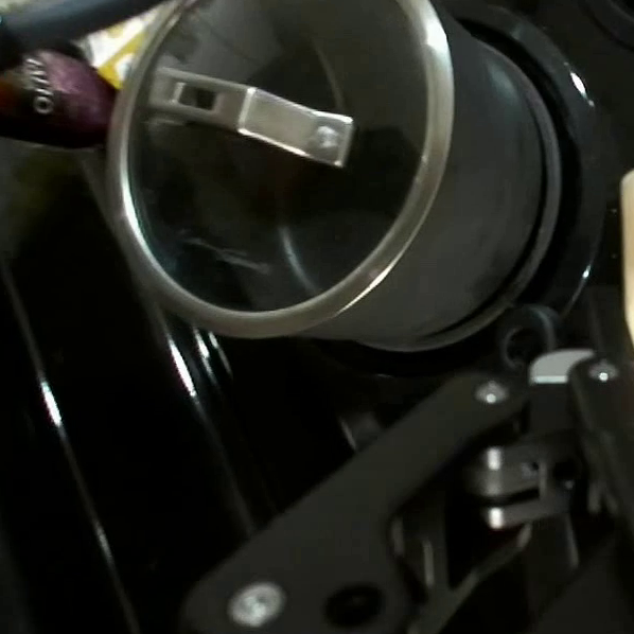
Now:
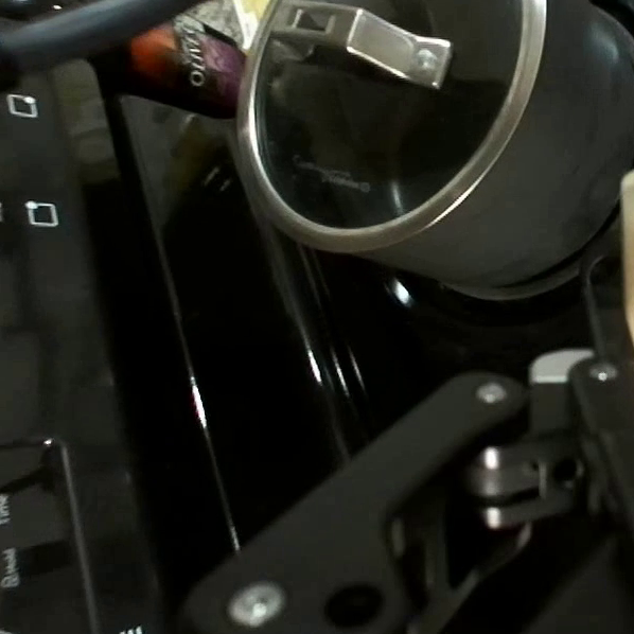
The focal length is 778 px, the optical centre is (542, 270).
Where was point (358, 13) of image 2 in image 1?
[250, 91]
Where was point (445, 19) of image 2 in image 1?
[337, 70]
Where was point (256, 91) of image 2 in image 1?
[127, 152]
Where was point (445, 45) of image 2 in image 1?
[347, 121]
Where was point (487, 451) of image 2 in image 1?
on the gripper
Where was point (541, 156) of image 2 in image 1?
[452, 230]
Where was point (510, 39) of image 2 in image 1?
[410, 99]
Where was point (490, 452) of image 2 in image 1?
on the gripper
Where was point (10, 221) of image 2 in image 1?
out of view
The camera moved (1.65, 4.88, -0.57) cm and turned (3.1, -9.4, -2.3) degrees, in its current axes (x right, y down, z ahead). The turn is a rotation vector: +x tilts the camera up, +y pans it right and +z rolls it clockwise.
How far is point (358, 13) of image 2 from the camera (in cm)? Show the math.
Match in image 1: (250, 91)
Lens distortion: small
Corrected for the turn = (250, 91) rotated by (-3.1, 9.4, 2.3) degrees = (397, 133)
Parallax in y = 133 − 13 = 120 px
Pixels from centre = 133 − 270 = -137 px
Depth = (focal length × move down − pixels from centre × move ahead) / parallax = (778 × 4.88 − (-137) × (-0.57)) / 120 = (3796.64 − 78.09) / 120 = 3718.55 / 120 = 31.0 cm
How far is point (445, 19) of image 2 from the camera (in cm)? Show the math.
Match in image 1: (337, 70)
Lens distortion: small
Corrected for the turn = (337, 70) rotated by (-3.1, 9.4, 2.3) degrees = (478, 114)
Parallax in y = 114 − 19 = 95 px
Pixels from centre = 114 − 270 = -156 px
Depth = (focal length × move down − pixels from centre × move ahead) / parallax = (778 × 4.88 − (-156) × (-0.57)) / 95 = (3796.64 − 88.92) / 95 = 3707.72 / 95 = 39.0 cm
